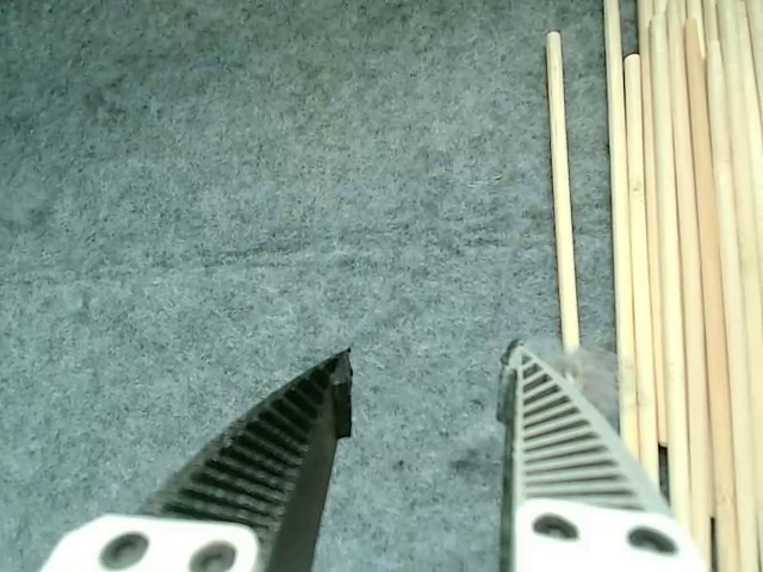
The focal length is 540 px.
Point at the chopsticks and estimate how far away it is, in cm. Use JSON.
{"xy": [560, 190], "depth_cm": 19.8}
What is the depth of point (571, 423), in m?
0.100
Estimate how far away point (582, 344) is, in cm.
19.0
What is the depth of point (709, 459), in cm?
16.8
